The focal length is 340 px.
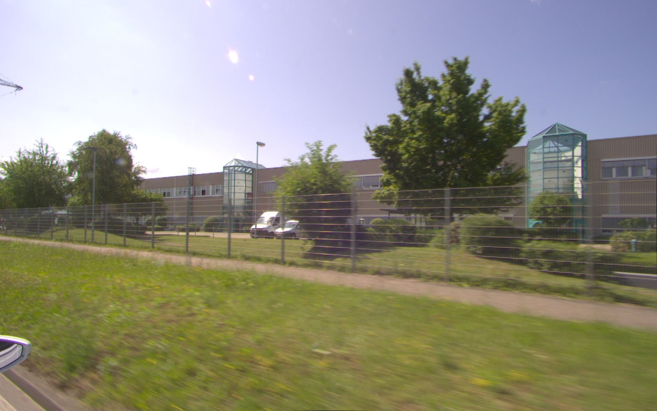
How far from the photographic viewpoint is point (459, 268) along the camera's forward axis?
8.06 m

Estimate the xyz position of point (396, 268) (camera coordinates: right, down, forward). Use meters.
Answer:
(1.66, 1.33, 8.23)

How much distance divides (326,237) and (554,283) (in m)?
7.13

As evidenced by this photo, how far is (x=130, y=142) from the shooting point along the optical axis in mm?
30250

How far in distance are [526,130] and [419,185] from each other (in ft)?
17.8

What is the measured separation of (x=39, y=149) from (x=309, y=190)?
107ft

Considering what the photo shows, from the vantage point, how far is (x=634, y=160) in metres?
33.1

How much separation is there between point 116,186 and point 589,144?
1806 inches

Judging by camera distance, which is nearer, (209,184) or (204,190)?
(209,184)

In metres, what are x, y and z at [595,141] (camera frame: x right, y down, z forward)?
(27.56, -6.98, 34.68)

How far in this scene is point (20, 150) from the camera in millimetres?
31146

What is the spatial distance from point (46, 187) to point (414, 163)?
3153cm

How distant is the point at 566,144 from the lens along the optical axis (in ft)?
129

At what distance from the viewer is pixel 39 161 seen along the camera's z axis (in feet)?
101

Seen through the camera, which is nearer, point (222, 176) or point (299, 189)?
point (299, 189)

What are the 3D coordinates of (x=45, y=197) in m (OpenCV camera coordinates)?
(-24.79, -1.16, 29.37)

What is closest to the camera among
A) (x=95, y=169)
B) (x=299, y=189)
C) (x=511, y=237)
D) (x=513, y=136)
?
(x=511, y=237)

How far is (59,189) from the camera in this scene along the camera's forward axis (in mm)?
29869

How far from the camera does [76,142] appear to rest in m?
29.9

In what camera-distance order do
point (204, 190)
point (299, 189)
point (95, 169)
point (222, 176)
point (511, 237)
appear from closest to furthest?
point (511, 237) → point (299, 189) → point (95, 169) → point (222, 176) → point (204, 190)

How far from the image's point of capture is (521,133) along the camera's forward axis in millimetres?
15369

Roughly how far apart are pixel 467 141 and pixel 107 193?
2789cm

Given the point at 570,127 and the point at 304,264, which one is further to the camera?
the point at 570,127
